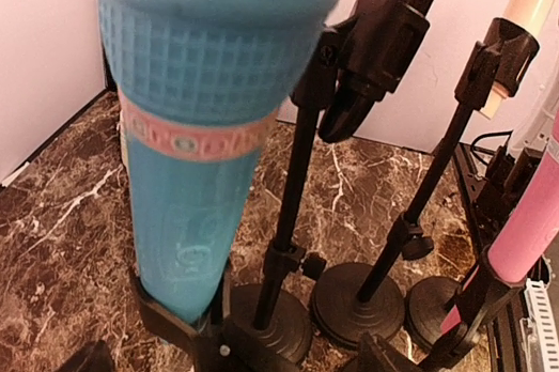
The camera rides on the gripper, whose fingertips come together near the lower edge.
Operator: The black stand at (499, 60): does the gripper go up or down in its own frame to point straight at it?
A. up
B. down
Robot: A
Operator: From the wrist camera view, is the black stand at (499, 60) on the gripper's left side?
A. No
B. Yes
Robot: A
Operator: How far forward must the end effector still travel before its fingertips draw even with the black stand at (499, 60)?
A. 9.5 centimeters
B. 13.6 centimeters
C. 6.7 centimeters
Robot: B
